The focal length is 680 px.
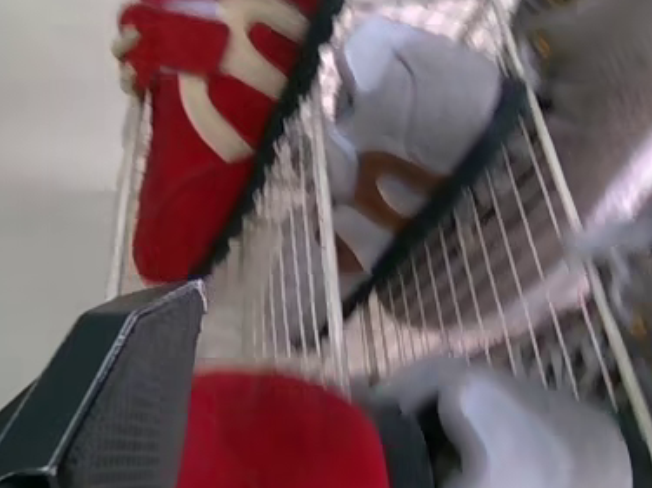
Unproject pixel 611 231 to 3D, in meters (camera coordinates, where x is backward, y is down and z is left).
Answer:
(-0.170, -0.003, -0.074)

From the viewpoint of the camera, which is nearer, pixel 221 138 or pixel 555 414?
pixel 555 414

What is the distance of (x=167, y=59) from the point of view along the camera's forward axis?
9.55 inches

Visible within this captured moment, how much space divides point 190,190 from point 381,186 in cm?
7.5

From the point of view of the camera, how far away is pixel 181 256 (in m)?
0.275

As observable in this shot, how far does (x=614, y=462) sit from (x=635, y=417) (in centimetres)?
1.6

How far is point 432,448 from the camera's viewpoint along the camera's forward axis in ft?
0.487

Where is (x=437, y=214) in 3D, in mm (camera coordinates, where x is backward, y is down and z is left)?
(-239, -11, -40)

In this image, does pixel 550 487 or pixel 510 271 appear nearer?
pixel 550 487

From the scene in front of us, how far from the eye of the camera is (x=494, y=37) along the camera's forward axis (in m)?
0.302

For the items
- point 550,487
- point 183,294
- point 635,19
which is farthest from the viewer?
point 635,19

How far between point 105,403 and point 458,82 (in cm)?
18.3

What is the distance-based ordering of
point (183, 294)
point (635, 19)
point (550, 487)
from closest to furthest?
1. point (183, 294)
2. point (550, 487)
3. point (635, 19)

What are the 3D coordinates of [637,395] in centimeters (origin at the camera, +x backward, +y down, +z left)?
(-16.4, 3.9, -8.0)

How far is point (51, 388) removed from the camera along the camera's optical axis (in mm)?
68

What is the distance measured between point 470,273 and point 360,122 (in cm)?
8.0

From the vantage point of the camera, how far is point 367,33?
0.746ft

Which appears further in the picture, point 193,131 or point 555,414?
point 193,131

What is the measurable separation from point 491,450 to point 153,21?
18.2 centimetres

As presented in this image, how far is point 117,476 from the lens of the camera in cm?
7.1

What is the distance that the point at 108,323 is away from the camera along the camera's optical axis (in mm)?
77

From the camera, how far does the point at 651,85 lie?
22.3 cm
